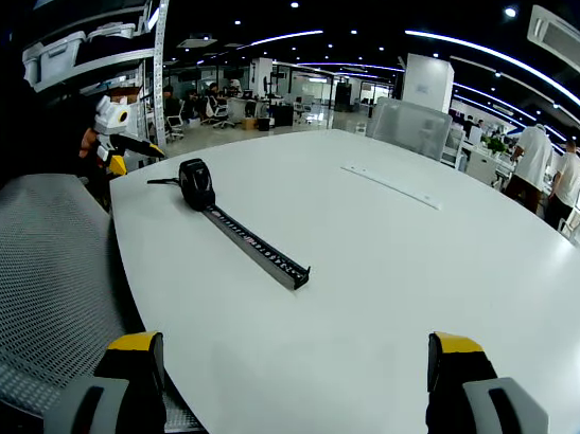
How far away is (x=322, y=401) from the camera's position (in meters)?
0.146

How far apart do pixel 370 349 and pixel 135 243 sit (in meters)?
0.371

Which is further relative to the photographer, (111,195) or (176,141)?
(176,141)

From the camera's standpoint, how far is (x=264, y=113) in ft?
15.263

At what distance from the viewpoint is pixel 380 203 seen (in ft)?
1.546

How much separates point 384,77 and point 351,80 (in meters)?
0.975

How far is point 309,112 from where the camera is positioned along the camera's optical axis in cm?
539.1

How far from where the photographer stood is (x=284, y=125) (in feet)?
15.715

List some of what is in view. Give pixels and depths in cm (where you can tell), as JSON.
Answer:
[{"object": "case", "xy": [195, 181], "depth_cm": 37.2}, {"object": "mesh office chair", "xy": [37, 289]}]

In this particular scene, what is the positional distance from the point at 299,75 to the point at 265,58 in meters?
1.104

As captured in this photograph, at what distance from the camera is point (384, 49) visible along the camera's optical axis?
4.320 meters

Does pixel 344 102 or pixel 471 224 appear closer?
pixel 471 224

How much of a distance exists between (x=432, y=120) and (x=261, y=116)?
4.322m

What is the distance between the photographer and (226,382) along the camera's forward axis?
0.156 meters

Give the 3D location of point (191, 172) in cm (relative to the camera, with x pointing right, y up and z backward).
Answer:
(-17.6, 8.3, -37.1)

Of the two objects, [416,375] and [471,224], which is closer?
[416,375]

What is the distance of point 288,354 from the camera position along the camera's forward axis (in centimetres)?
18.9

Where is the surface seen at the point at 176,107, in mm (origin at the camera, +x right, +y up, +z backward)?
(-2351, 2333, -3877)
